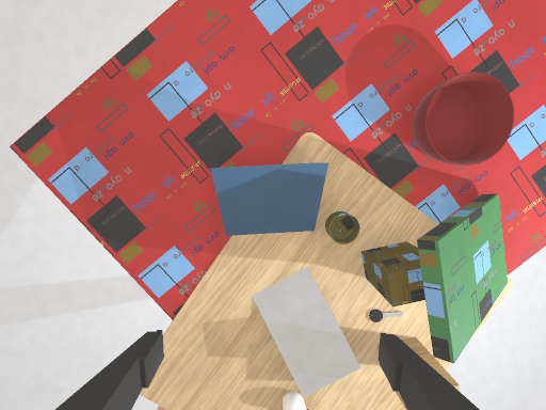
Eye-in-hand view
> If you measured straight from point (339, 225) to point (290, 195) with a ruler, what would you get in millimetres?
113mm
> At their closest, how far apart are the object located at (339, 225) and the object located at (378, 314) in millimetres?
127mm
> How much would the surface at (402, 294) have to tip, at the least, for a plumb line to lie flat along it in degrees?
90°
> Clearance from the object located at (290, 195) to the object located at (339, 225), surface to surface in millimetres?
17mm
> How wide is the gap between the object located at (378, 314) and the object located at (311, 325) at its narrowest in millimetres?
49mm
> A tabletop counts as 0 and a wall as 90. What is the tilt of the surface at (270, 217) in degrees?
46°
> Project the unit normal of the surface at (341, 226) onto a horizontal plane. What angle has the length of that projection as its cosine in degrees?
90°
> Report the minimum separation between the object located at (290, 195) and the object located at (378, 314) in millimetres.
161mm
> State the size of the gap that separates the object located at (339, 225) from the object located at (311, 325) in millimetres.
58mm
